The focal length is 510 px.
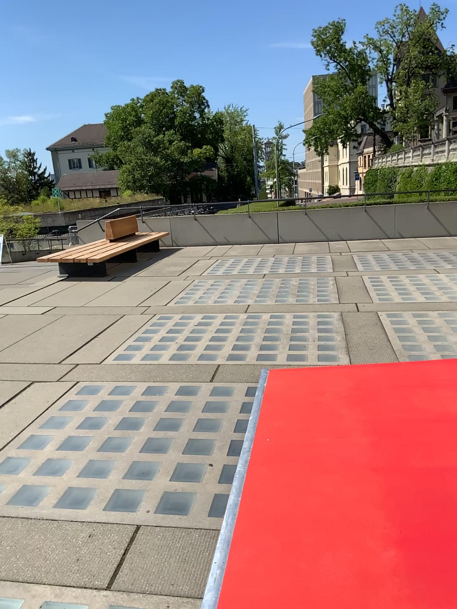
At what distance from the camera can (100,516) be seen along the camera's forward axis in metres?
2.39

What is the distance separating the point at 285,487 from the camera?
2484 mm

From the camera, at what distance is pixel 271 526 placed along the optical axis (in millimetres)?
2227

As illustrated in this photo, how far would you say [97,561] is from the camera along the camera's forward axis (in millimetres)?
2191

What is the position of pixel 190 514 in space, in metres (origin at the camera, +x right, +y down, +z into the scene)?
(-0.18, 1.04, 2.44)

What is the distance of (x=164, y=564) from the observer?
6.99ft

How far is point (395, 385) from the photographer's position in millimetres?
3457

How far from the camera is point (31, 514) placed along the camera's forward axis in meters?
2.42

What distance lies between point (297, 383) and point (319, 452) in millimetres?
1049

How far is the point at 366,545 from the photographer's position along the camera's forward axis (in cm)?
205

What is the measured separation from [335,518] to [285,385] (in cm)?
158

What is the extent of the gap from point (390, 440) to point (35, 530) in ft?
6.10

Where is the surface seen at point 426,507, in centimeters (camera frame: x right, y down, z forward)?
(87, 92, 222)

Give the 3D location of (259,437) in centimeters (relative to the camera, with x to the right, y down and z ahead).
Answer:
(19, 84, 303)

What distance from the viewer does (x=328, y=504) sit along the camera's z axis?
232 cm
